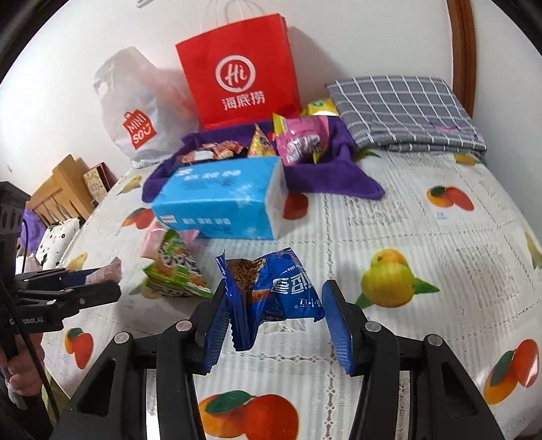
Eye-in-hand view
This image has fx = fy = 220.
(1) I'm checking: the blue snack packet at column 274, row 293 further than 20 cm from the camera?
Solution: No
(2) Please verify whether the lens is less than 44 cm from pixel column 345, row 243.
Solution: Yes
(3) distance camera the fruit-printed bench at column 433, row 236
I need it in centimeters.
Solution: Approximately 19.1 cm
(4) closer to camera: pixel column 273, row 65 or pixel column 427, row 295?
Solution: Pixel column 427, row 295
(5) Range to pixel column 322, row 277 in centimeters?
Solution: Approximately 19.1 cm
